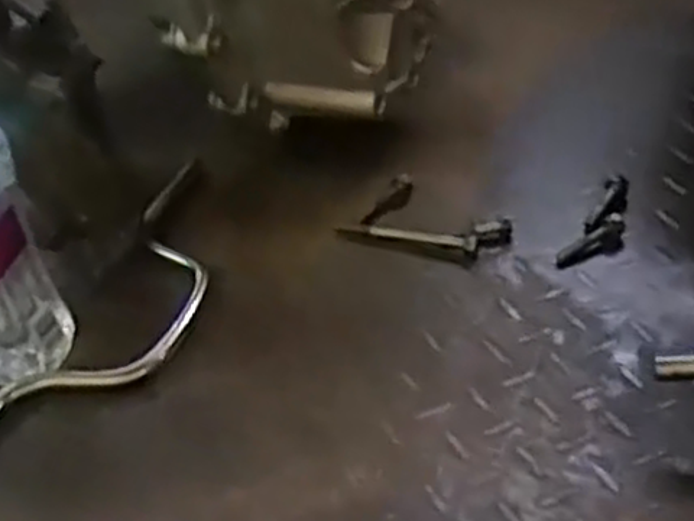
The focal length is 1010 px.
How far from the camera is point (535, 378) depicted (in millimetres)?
583

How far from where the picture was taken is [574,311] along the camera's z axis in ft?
2.055

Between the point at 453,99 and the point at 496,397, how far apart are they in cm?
32.0

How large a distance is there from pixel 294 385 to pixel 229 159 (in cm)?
24.8

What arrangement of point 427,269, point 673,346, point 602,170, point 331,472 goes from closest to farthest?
1. point 331,472
2. point 673,346
3. point 427,269
4. point 602,170

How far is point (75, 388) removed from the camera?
0.605m

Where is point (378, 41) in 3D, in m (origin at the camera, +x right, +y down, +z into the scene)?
(0.022, -0.152, 0.710)

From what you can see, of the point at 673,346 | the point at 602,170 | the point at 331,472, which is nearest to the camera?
the point at 331,472

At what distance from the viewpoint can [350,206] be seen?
2.384ft

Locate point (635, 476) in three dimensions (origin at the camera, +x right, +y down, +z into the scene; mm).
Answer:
(151, 113, 521)

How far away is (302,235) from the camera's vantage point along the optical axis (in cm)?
70.8

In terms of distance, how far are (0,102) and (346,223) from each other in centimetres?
24.5

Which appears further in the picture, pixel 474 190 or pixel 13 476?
pixel 474 190

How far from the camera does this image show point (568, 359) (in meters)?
0.591

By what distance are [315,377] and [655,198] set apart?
0.933 feet

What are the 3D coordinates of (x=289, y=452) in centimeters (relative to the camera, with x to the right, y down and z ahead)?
(-3.1, 10.4, 54.6)

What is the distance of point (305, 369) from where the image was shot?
1.971 feet

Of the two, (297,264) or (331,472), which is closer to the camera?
(331,472)

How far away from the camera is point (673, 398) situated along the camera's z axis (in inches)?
22.24

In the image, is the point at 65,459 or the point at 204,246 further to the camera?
the point at 204,246

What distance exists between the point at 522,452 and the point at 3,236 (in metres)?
0.310

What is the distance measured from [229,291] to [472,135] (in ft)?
0.778

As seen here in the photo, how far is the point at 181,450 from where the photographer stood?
55.7cm
